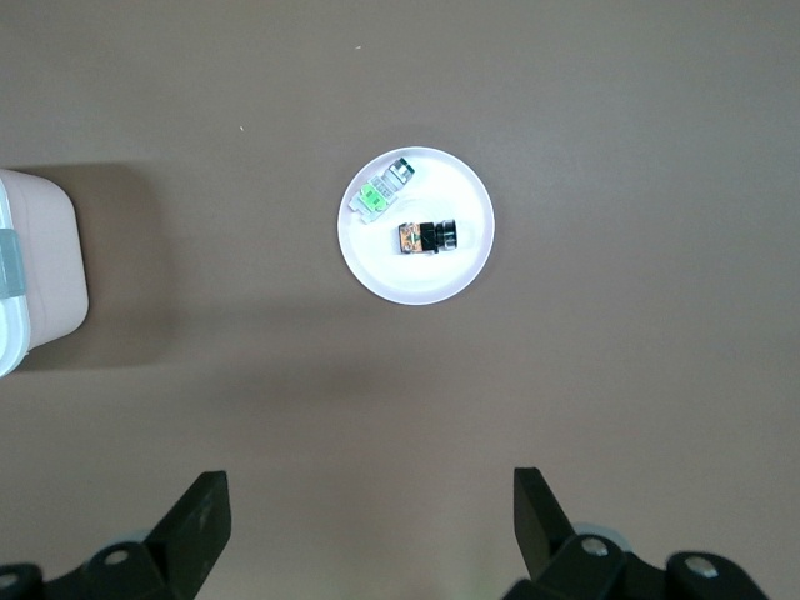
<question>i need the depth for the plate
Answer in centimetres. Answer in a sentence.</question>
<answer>It's 57.5 cm away.</answer>
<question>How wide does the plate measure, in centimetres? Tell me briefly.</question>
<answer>About 18.6 cm, judging by the image.</answer>
